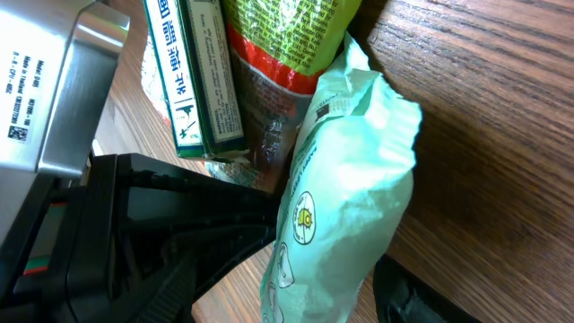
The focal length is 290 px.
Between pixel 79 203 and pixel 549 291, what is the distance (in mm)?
146

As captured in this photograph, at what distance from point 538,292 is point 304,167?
7.5cm

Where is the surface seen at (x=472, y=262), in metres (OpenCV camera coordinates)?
(0.061, 0.033, 0.094)

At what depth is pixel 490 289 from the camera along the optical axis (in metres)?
0.091

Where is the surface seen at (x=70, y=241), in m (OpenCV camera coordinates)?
(-0.063, 0.024, 0.085)

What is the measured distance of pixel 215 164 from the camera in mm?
161

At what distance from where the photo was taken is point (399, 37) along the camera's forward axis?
0.321 feet

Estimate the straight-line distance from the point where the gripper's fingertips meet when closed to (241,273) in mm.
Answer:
138

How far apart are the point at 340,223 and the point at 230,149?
2.73 inches

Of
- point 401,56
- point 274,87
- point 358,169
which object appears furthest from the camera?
point 274,87

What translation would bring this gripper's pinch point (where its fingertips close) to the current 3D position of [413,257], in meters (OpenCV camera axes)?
(0.049, 0.002, 0.015)

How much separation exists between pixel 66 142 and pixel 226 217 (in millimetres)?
62

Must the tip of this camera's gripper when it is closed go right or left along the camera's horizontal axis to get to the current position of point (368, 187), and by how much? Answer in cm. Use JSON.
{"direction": "right", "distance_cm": 2.0}

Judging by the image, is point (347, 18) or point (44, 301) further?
point (347, 18)

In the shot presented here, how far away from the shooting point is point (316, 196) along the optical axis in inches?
3.23

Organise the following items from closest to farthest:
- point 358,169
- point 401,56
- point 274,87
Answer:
1. point 358,169
2. point 401,56
3. point 274,87

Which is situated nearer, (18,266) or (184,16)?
(18,266)

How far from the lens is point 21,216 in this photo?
0.093 metres

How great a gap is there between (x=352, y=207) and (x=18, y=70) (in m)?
0.085

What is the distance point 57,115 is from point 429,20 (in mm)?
109

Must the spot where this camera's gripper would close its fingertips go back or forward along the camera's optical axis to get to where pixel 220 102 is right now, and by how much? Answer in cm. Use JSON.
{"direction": "forward", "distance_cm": 2.9}

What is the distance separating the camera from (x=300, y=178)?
3.68 inches

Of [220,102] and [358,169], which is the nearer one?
[358,169]

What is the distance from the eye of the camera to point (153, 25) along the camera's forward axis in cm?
13.1

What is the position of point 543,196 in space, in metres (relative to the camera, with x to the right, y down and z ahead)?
(0.070, 0.009, 0.077)

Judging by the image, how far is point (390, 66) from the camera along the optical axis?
10.2 cm

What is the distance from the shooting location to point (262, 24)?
11.4 cm
